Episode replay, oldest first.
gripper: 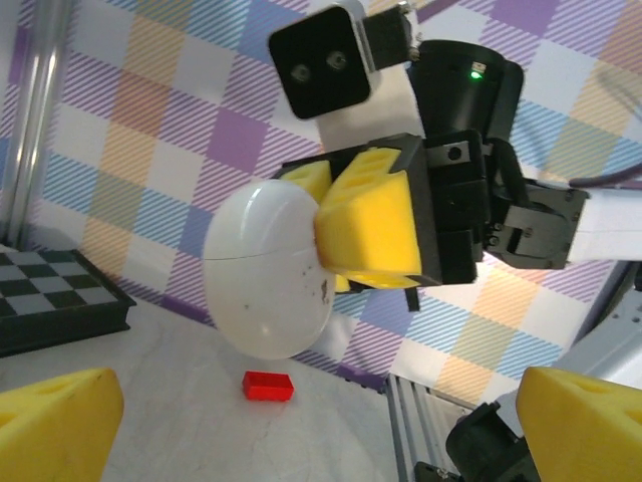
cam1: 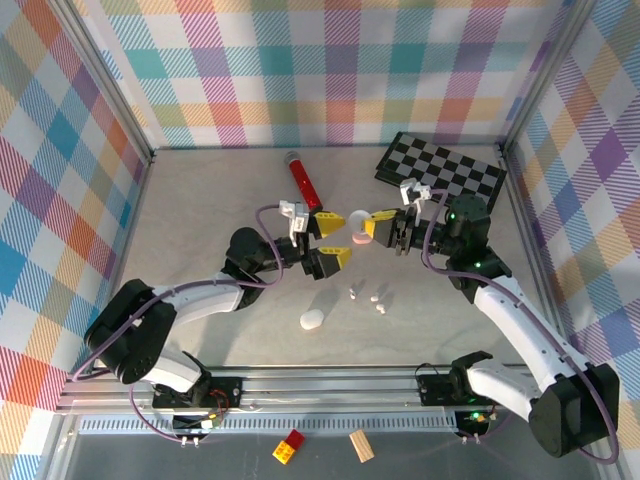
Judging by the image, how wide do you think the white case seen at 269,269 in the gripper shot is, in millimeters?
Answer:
32 mm
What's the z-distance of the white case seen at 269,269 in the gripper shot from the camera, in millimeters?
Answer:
94 mm
